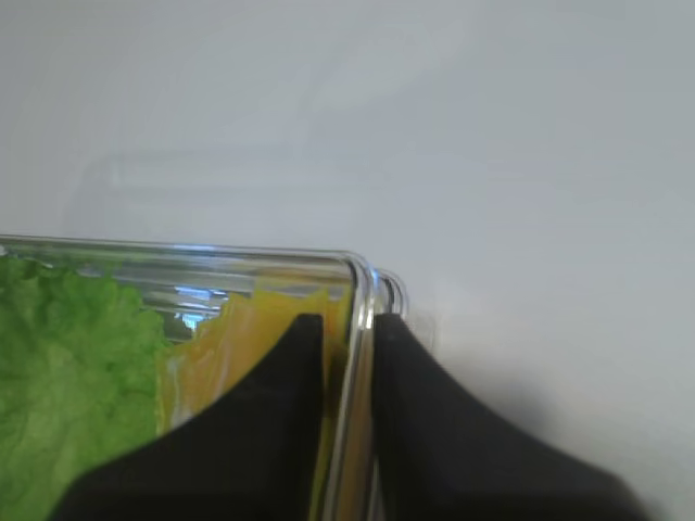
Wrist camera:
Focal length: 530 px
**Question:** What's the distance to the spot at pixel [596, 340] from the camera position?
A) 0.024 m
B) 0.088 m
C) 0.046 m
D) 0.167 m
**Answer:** D

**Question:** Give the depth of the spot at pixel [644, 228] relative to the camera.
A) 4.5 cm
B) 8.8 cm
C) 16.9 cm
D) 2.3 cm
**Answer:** C

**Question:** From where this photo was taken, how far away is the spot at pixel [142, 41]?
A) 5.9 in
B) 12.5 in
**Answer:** B

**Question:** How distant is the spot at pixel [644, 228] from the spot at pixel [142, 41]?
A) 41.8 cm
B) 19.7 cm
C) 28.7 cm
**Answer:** C

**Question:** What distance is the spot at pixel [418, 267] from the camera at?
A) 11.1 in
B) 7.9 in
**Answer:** B

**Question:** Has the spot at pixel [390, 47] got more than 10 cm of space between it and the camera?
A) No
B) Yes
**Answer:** B

